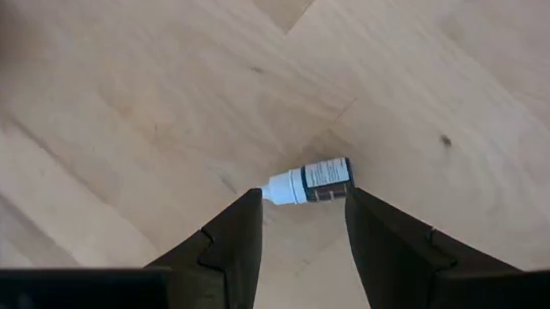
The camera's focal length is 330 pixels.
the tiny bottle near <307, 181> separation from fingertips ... 45 mm
